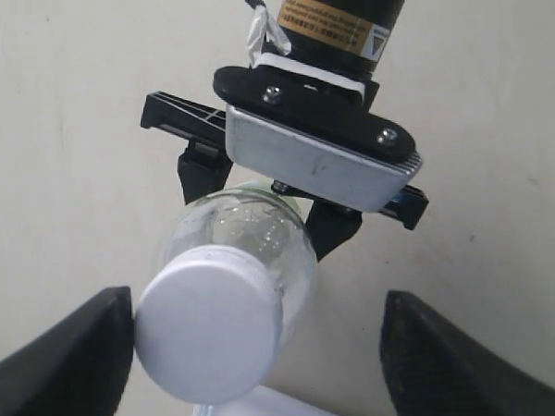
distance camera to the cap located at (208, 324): 5 inches
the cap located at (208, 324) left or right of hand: left
